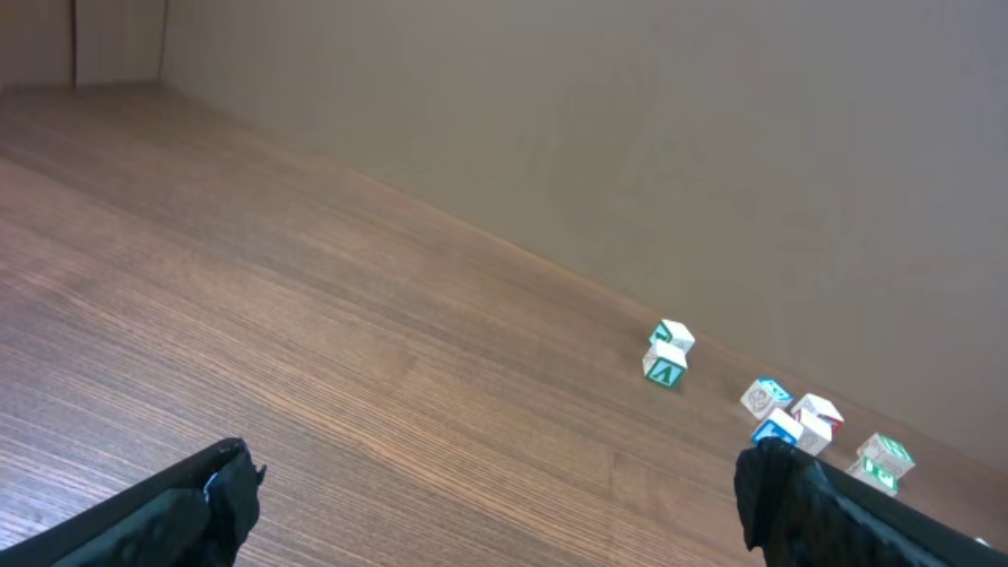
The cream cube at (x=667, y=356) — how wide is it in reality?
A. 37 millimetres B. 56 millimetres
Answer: A
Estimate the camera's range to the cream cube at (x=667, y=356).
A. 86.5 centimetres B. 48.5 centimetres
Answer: B
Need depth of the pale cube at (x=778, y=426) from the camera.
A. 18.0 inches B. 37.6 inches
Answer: A
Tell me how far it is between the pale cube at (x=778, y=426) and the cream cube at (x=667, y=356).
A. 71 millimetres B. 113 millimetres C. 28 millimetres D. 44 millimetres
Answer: B
